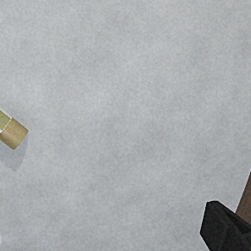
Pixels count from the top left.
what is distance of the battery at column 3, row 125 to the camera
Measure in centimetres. 30.9 cm.
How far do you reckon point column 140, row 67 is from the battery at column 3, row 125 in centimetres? Just about 18.5 cm.
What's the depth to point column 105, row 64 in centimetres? It's roughly 33.5 cm from the lens.
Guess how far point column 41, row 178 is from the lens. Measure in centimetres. I'd say 38.3 cm.
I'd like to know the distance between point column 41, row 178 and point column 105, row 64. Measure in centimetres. That's roughly 18.6 cm.
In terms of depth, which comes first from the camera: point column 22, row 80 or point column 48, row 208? It's point column 22, row 80.
